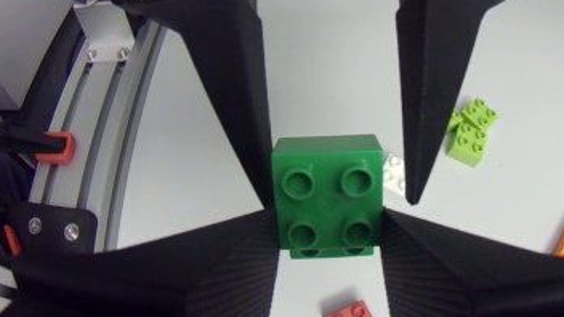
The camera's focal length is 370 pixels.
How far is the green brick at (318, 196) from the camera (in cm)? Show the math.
Physical size ~ 3.3 cm
Edge pixels: (274, 198), (381, 195)
Apparent size = sqrt((381 - 274)**2 + (198 - 195)**2) = 107 px
Distance = focal length * physical size / apparent size = 370 * 3.3 / 107 = 11.4 cm
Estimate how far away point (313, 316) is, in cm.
24.9
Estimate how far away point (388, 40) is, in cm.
41.9
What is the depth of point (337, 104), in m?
0.360
